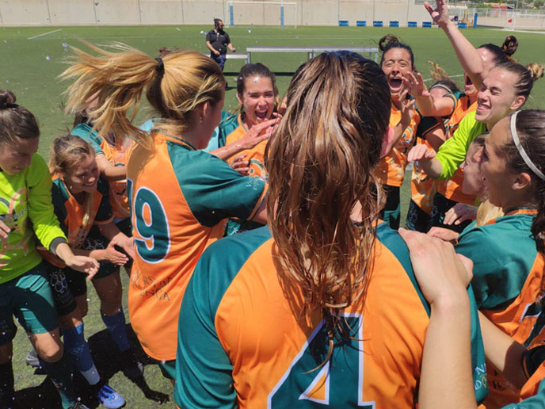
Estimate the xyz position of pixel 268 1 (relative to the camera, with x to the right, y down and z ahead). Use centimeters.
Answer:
(-37, -2102, 4512)

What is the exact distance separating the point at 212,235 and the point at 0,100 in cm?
150

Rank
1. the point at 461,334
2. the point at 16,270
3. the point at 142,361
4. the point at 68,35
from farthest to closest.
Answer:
the point at 68,35
the point at 142,361
the point at 16,270
the point at 461,334

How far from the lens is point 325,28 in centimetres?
3761

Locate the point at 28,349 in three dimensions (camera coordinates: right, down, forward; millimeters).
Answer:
(-1864, 1106, 3319)

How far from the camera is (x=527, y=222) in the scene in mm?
1617

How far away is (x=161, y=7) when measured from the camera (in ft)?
135

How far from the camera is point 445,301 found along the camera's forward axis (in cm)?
101

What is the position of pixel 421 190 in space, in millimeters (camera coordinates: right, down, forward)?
(1347, -126, 3969)

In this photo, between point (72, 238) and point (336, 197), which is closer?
point (336, 197)

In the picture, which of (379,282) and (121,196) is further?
(121,196)

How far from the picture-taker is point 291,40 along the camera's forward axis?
1035 inches

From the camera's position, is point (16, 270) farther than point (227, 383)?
Yes

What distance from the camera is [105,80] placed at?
187 cm

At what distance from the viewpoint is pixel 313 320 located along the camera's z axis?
1.06m

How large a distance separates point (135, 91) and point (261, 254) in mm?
1188

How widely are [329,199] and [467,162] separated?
1.87 m

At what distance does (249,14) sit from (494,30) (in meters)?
22.8

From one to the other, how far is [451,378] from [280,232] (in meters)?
0.50

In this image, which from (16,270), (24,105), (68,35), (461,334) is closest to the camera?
(461,334)

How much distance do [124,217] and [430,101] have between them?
2630 mm

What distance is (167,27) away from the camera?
1440 inches

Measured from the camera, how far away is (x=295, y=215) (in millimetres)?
1028
